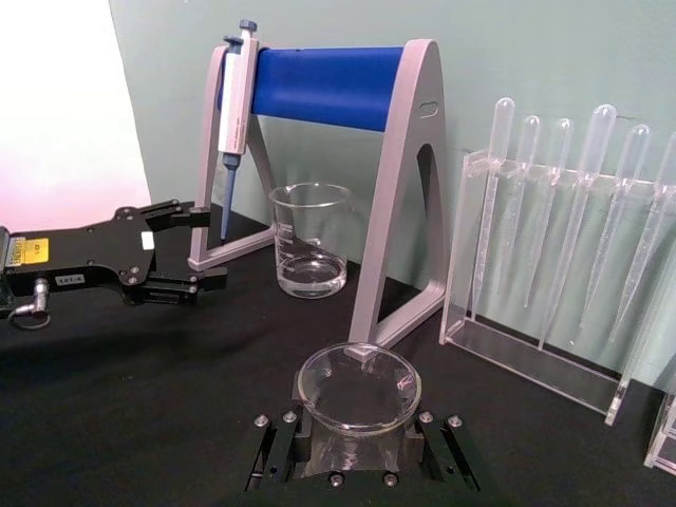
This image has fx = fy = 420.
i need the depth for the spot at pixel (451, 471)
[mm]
121 mm
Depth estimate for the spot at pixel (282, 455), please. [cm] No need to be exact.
12 cm
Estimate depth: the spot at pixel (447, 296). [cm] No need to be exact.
39 cm
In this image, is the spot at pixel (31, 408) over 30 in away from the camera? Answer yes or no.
no
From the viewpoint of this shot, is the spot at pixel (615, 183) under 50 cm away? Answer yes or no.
yes
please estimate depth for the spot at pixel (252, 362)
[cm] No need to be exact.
38 cm
